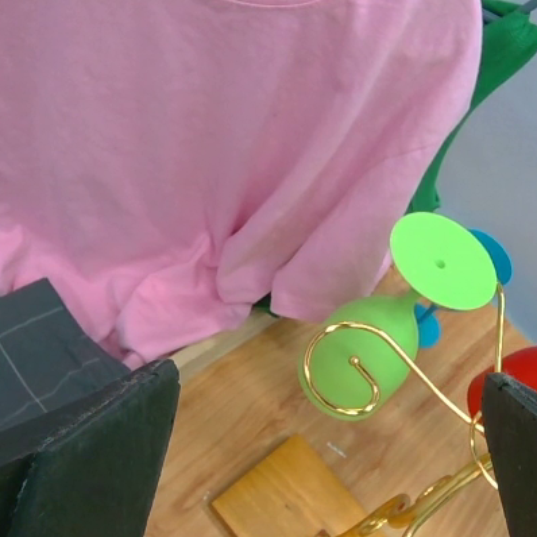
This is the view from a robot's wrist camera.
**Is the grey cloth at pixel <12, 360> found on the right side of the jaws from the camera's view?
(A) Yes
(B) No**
B

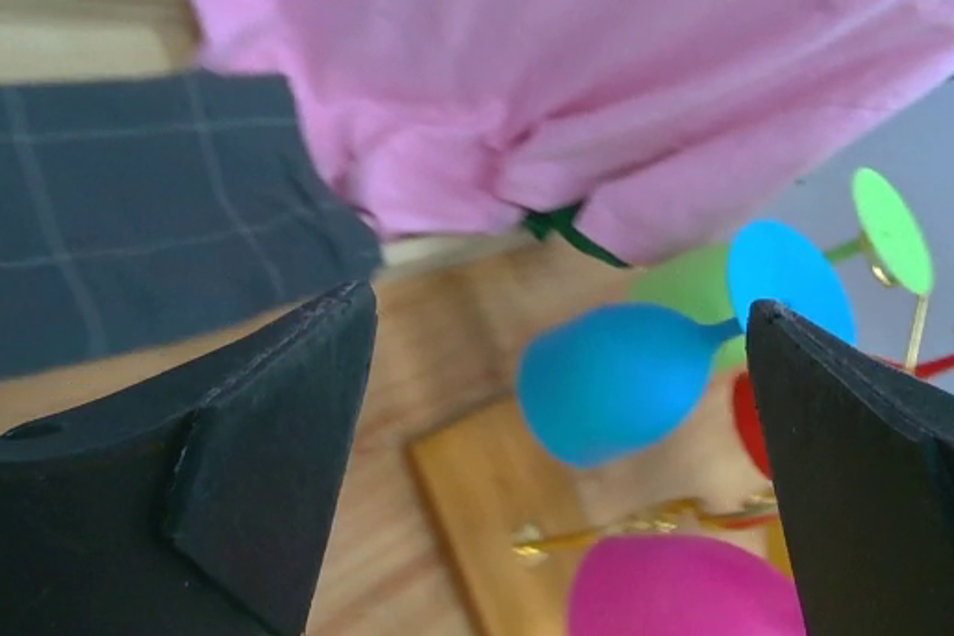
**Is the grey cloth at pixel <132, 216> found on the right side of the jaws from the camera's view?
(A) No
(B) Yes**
A

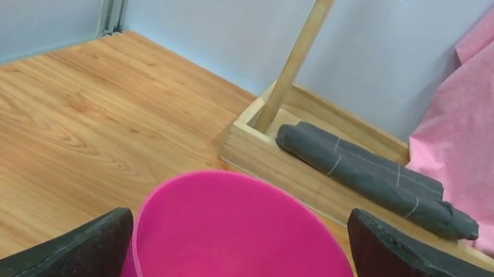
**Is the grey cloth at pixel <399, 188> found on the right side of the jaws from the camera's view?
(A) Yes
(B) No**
A

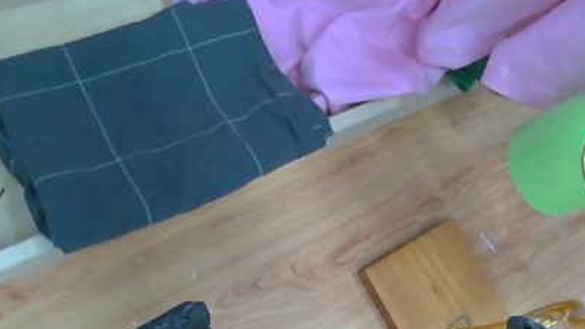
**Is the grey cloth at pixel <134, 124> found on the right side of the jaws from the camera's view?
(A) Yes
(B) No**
B

